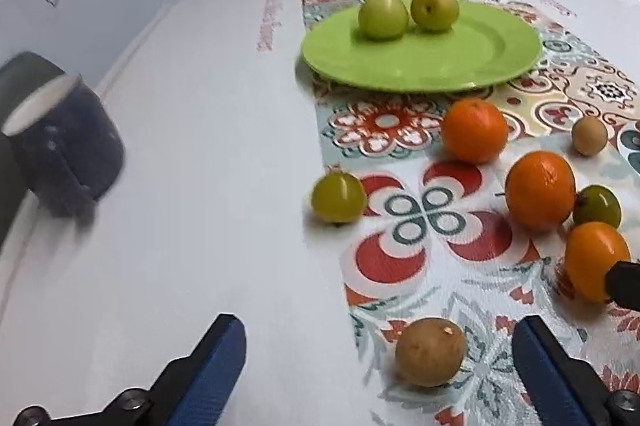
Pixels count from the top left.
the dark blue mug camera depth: 206 mm
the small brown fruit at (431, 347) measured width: 26 mm
